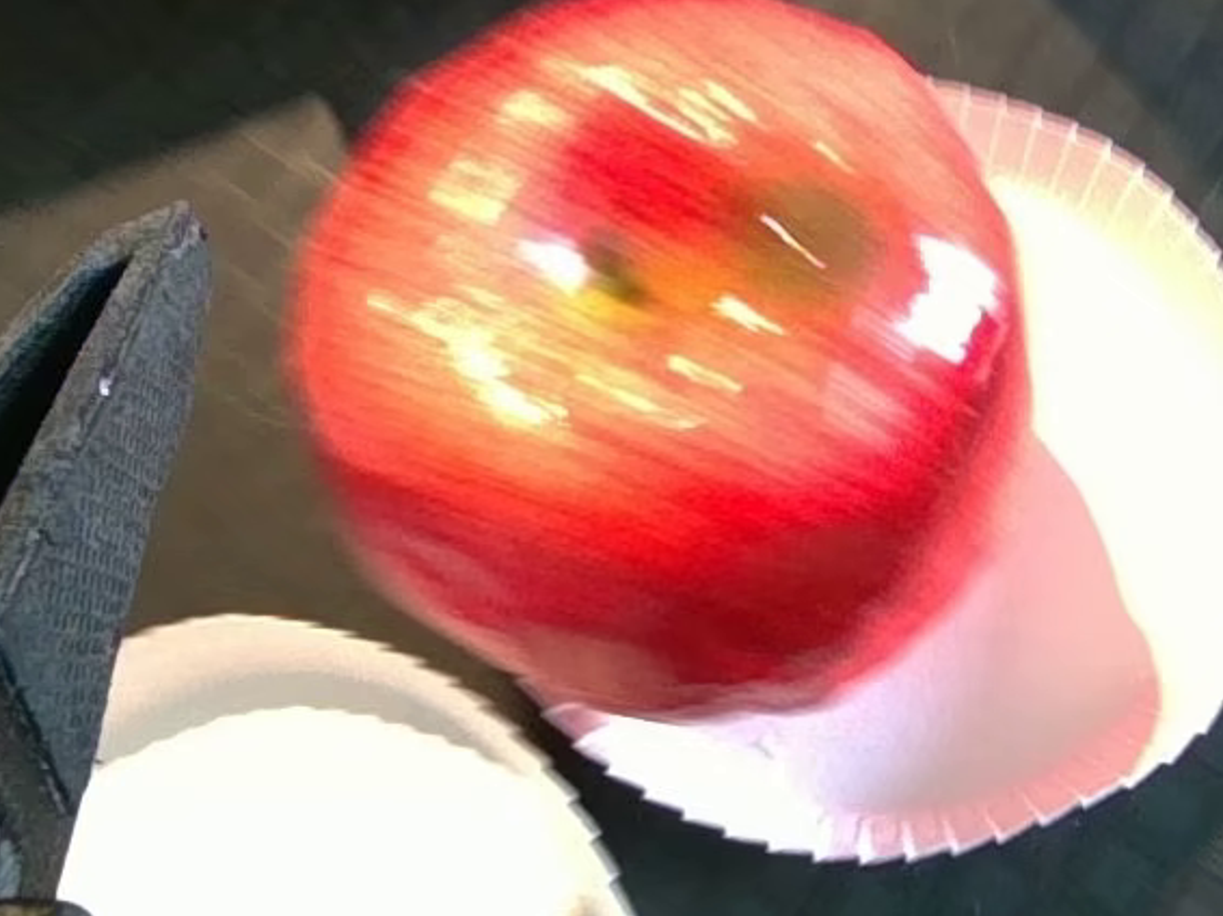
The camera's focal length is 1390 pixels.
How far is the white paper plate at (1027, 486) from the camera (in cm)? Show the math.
Actual size ≈ 9.8 cm
Edges: (801, 852), (1194, 218)
Apparent size = √((1194 - 801)² + (852 - 218)²) = 746 px
Depth = focal length × actual size / apparent size = 1390 × 9.8 / 746 = 18.3 cm
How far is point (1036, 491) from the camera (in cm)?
18.2
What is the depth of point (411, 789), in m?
0.178
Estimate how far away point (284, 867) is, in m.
0.178
